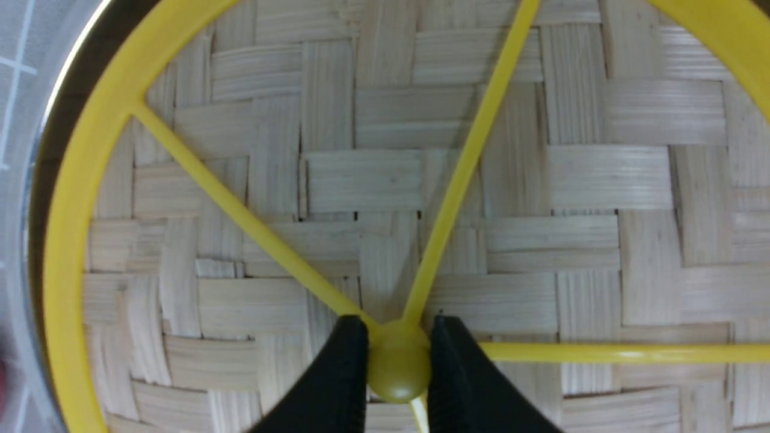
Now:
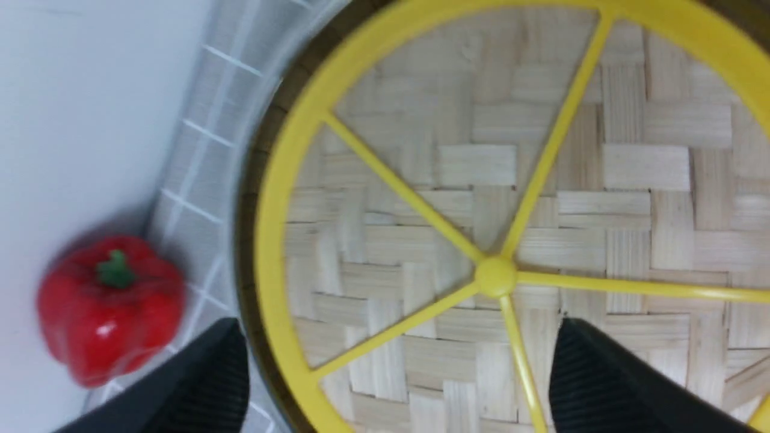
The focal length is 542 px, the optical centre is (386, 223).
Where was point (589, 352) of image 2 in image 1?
on the gripper
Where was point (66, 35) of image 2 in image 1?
out of view
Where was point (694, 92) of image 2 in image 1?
[675, 65]
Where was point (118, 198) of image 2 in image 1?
out of view
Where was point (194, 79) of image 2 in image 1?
out of view
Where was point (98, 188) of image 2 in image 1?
out of view
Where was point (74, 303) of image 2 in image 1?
out of view
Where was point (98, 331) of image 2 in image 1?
out of view
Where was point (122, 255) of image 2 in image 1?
out of view
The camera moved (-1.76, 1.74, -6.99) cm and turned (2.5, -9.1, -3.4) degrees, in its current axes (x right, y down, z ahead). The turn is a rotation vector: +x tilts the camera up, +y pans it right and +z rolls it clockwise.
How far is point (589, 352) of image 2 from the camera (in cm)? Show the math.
Match in image 1: it moves with the camera, so can't triangulate
Depth by eye: about 9.9 cm
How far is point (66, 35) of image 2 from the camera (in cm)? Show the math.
Match in image 1: out of view, so can't triangulate
Depth by eye: about 23.3 cm
